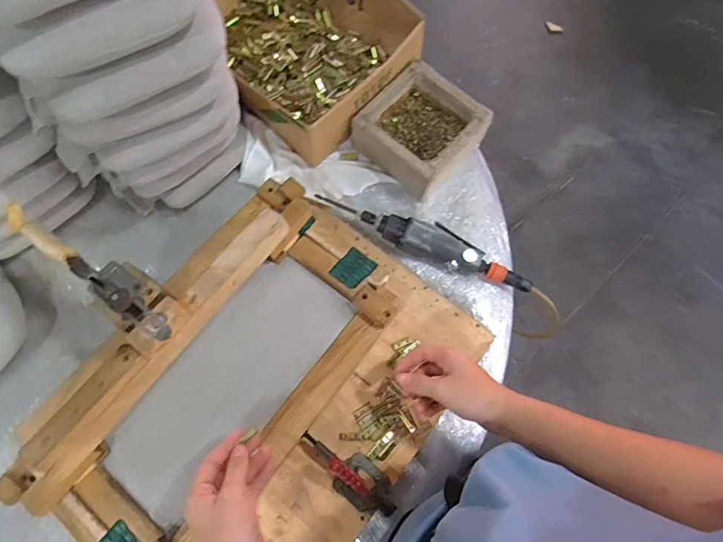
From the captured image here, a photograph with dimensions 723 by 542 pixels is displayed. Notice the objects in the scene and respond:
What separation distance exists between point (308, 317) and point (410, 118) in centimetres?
40.6

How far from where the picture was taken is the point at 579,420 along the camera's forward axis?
1.504 ft

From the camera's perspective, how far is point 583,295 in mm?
1611

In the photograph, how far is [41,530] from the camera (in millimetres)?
607

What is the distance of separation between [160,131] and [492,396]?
1.647ft

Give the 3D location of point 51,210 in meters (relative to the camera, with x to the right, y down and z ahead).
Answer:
(-0.457, -0.089, 0.672)

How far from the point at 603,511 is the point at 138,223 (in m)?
0.738

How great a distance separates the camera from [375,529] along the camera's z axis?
2.018 feet

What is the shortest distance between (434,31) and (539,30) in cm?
58.1

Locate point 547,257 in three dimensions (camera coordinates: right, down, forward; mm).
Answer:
(672, -50, 1618)

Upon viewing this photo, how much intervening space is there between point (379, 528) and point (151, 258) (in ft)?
1.718

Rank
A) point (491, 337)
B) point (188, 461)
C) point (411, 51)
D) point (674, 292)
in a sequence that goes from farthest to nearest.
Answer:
point (674, 292) → point (411, 51) → point (491, 337) → point (188, 461)

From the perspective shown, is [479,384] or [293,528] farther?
[293,528]

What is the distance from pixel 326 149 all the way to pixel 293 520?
0.541 metres

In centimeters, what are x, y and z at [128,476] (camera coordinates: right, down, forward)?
(-28.9, 25.6, 56.7)

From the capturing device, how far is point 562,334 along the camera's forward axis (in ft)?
4.760

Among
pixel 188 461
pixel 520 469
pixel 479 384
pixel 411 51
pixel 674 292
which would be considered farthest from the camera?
pixel 674 292

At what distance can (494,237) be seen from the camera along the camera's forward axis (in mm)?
765

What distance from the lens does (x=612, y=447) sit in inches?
17.00

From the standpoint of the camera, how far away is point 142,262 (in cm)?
71.5

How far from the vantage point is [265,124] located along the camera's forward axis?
0.768 metres

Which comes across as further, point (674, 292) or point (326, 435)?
point (674, 292)

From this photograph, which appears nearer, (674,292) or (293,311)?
(293,311)
